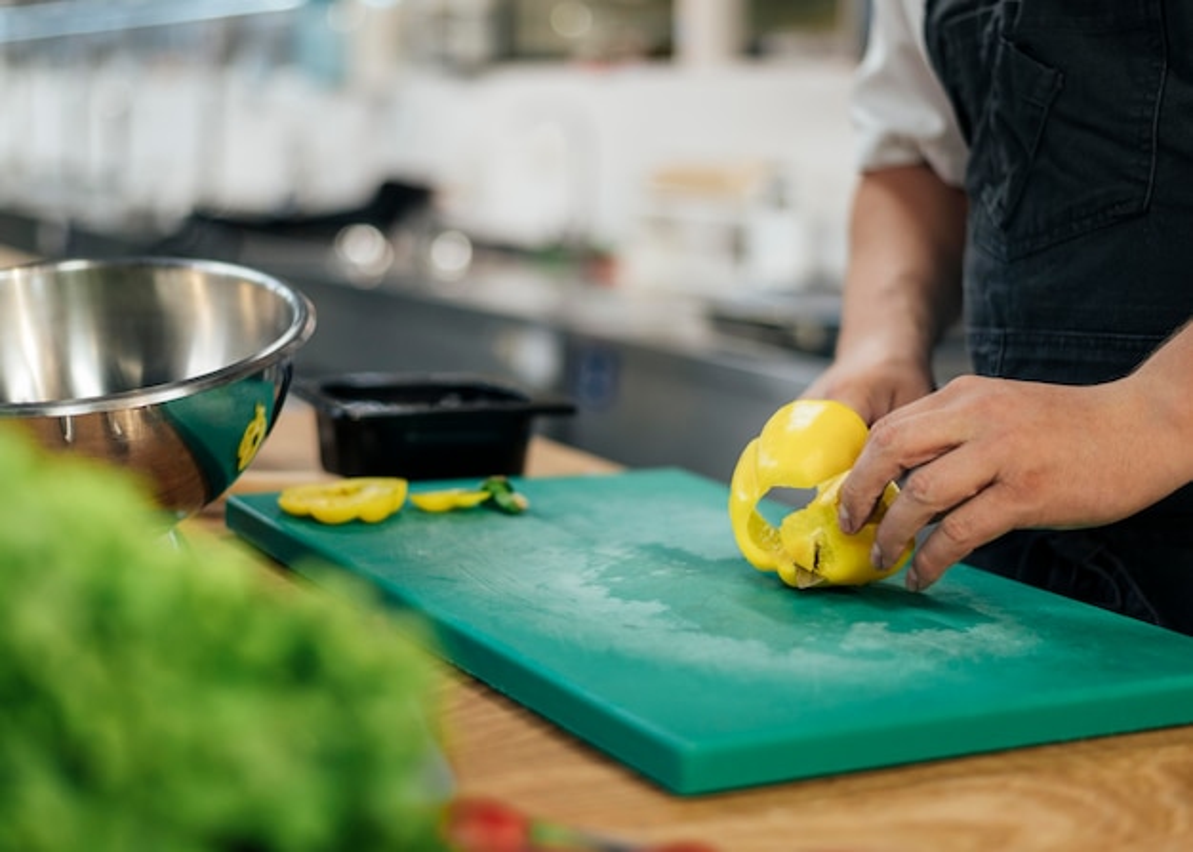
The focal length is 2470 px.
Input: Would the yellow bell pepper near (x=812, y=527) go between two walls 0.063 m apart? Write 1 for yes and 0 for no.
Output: 0
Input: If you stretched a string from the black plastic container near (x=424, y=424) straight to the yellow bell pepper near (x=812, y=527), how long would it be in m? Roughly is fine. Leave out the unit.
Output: 0.3
